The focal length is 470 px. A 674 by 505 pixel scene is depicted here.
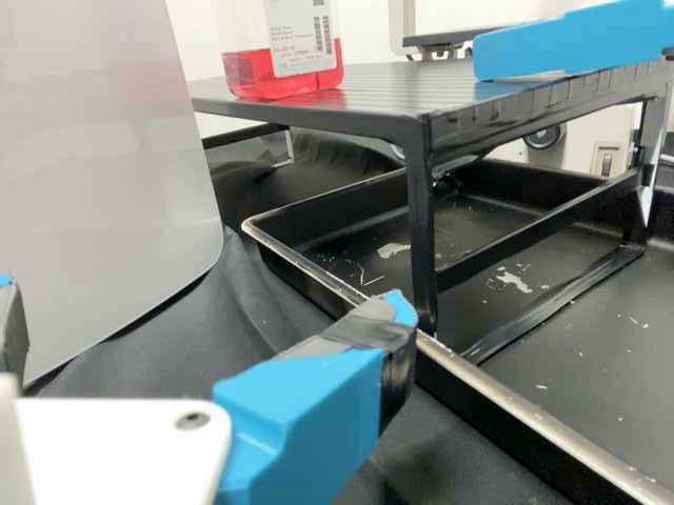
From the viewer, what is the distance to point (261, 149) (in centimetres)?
81.1

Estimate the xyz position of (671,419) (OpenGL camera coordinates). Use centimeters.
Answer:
(16.2, -8.0, -23.0)

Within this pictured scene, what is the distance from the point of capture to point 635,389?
0.816 feet

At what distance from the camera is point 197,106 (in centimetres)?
40.6

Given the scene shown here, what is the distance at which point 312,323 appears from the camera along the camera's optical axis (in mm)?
337

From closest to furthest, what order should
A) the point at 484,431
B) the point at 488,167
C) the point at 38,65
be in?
the point at 484,431
the point at 38,65
the point at 488,167

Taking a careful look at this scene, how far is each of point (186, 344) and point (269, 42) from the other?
0.21 metres

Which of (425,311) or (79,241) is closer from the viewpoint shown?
(425,311)

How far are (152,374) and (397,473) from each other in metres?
0.17

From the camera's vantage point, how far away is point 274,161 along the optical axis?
76.5cm

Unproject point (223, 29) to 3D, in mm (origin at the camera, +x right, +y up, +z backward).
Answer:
(-79, 161, -341)

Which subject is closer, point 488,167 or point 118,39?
point 118,39

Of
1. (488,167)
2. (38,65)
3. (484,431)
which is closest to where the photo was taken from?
(484,431)

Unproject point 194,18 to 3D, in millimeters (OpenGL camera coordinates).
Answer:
(-223, 375, -758)

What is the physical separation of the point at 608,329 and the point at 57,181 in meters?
0.36

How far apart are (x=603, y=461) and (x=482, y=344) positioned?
0.407 feet

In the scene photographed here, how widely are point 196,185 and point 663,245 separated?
37.5 centimetres

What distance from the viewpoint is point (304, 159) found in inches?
29.58

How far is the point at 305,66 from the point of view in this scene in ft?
1.08

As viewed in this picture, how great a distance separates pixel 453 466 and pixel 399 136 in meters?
0.15

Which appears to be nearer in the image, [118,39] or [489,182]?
[118,39]

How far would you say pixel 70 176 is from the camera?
1.016 ft

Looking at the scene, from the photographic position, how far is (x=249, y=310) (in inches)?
13.08
